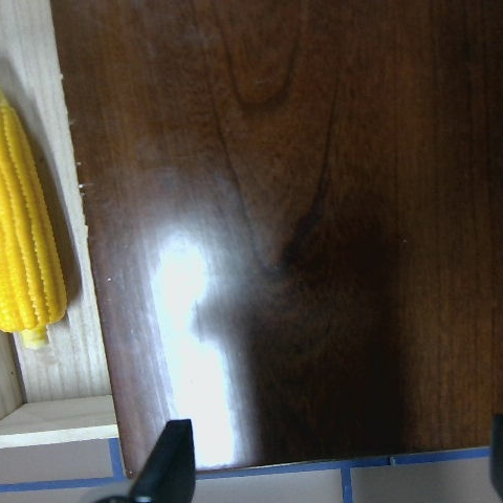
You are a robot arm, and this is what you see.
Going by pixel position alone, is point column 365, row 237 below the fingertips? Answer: No
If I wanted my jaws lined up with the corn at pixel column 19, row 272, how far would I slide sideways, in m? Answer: 0.20 m left
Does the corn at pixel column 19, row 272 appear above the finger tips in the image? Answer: Yes
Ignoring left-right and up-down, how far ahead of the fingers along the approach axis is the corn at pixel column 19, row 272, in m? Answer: Approx. 0.17 m
